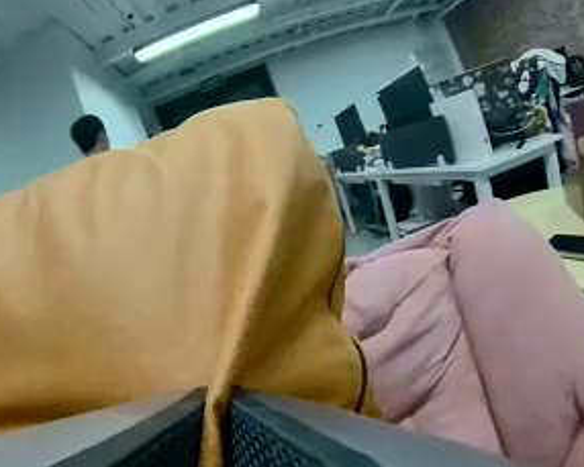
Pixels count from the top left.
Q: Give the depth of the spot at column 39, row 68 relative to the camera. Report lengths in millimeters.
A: 1741 mm
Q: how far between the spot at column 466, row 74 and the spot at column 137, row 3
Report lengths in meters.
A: 2.561 m
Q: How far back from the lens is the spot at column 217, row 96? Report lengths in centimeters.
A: 418.6 cm
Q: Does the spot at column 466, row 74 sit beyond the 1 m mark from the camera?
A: yes
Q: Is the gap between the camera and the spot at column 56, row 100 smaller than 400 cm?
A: yes
